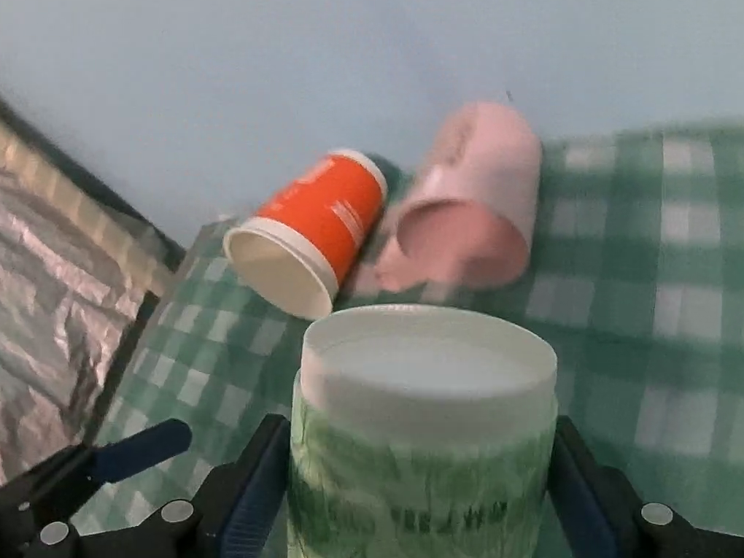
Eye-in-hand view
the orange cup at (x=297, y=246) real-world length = 13 centimeters
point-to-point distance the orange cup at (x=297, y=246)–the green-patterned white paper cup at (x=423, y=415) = 20 centimeters
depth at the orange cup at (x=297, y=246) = 26 centimeters
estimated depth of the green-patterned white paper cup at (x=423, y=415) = 8 centimeters
